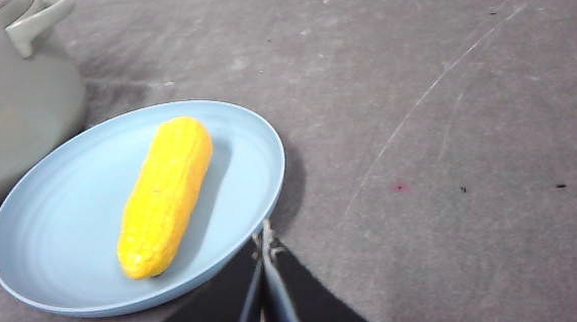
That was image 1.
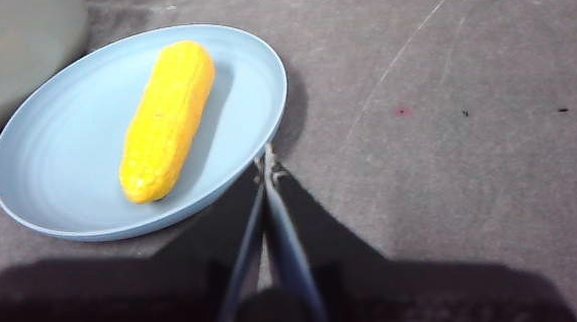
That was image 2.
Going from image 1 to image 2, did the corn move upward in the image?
yes
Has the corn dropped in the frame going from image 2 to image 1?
yes
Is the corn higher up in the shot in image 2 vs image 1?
yes
